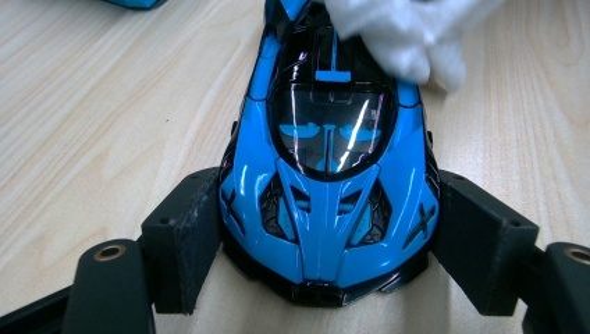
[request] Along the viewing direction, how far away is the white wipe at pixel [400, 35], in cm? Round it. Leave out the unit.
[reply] 10
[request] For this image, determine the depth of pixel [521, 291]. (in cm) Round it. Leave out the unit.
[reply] 6
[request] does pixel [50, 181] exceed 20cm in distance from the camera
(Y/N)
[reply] N.
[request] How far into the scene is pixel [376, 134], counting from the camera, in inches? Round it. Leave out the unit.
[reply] 3
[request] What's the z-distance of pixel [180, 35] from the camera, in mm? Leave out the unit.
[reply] 171
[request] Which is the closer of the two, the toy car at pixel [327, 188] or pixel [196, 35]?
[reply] toy car at pixel [327, 188]
